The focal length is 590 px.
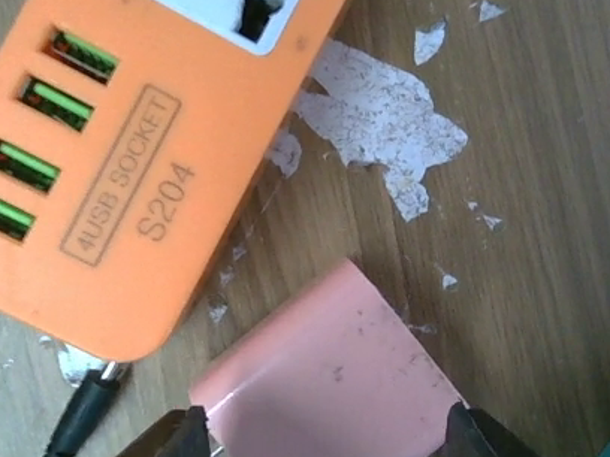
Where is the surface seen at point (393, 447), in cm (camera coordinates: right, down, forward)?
(1.7, 4.3, 11.3)

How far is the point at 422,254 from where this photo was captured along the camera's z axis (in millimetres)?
140

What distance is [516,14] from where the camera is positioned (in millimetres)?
141

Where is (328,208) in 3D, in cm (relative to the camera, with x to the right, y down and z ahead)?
(0.6, -0.5, 13.8)

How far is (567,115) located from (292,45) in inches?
3.00

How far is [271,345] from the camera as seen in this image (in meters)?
0.11

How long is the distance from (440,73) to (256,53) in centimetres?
5.4

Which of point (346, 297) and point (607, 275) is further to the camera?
point (607, 275)

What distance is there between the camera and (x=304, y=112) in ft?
0.45

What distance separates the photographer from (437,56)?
0.460ft

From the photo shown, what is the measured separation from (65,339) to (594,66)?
13.5cm

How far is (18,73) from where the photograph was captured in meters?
0.10

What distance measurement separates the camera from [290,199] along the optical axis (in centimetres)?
13.8

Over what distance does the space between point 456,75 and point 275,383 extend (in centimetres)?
8.4

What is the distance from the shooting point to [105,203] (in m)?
0.10

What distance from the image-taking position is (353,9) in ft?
0.46

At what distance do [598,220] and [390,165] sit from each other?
0.05 m

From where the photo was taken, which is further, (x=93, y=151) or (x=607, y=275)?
(x=607, y=275)

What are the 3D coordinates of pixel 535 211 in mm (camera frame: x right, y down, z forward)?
(57, -4, 142)

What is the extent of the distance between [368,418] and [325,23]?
75 mm

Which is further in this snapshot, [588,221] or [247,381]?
[588,221]
